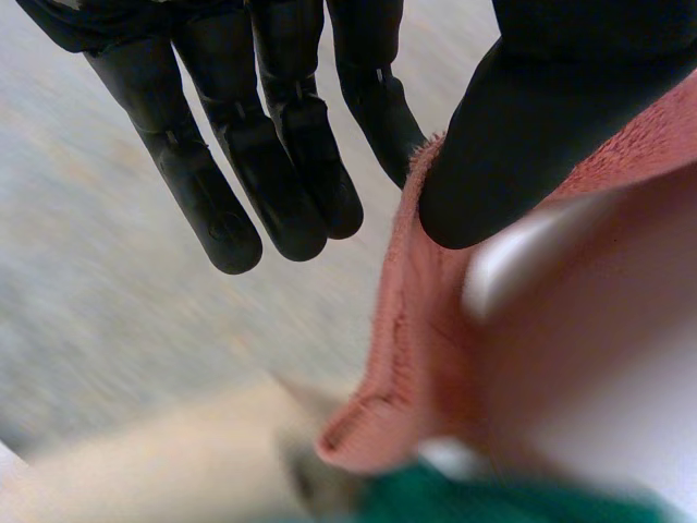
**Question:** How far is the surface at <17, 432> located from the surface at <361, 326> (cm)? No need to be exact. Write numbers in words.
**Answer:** forty-two centimetres

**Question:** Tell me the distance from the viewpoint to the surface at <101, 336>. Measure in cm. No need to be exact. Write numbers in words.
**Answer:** fifty-one centimetres

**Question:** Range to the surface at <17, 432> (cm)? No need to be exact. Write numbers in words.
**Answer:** forty-nine centimetres

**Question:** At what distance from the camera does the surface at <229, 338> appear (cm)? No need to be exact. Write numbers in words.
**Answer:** fifty-three centimetres

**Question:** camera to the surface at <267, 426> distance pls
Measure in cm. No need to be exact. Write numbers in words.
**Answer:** fifty-four centimetres

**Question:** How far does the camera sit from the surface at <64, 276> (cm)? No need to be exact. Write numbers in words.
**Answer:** fifty centimetres

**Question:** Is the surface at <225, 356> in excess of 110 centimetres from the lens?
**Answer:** no

